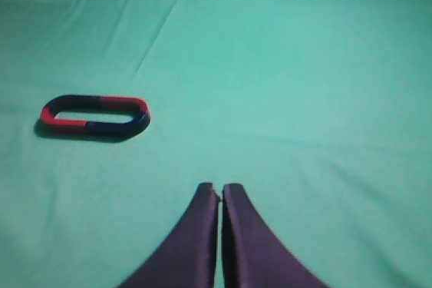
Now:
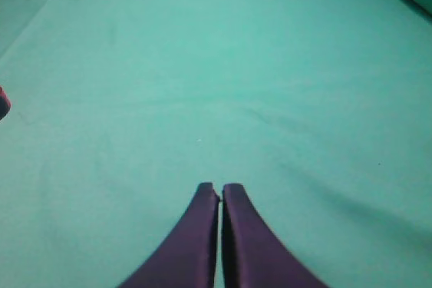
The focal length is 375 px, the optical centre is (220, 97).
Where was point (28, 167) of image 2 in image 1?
[164, 177]
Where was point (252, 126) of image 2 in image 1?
[332, 181]
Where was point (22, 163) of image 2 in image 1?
[160, 173]
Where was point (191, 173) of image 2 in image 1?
[280, 213]
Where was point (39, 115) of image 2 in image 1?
[170, 130]
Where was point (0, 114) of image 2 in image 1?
[144, 125]
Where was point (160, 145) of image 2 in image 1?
[258, 181]
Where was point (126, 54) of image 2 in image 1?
[236, 81]
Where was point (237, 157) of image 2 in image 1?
[317, 207]
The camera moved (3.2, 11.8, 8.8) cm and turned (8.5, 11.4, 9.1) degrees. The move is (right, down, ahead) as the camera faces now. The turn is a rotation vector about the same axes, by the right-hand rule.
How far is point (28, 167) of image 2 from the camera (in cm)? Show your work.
Match in image 1: (164, 177)
Lens distortion: small
Corrected for the turn = (164, 177) rotated by (-8.5, -11.4, -9.1) degrees = (100, 258)
Parallax in y = 258 − 167 = 91 px
Pixels from centre = 258 − 97 = 161 px
Depth = (focal length × move down − pixels from centre × move ahead) ÷ parallax = (375 × 11.8 − 161 × 8.8) ÷ 91 = (4425 − 1416.8) ÷ 91 = 3008.2 ÷ 91 = 33.1 cm
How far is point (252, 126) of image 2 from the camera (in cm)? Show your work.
Match in image 1: (332, 181)
Lens distortion: small
Corrected for the turn = (332, 181) rotated by (-8.5, -11.4, -9.1) degrees = (274, 224)
Parallax in y = 224 − 126 = 98 px
Pixels from centre = 224 − 97 = 127 px
Depth = (focal length × move down − pixels from centre × move ahead) ÷ parallax = (375 × 11.8 − 127 × 8.8) ÷ 98 = (4425 − 1117.6) ÷ 98 = 3307.4 ÷ 98 = 33.7 cm
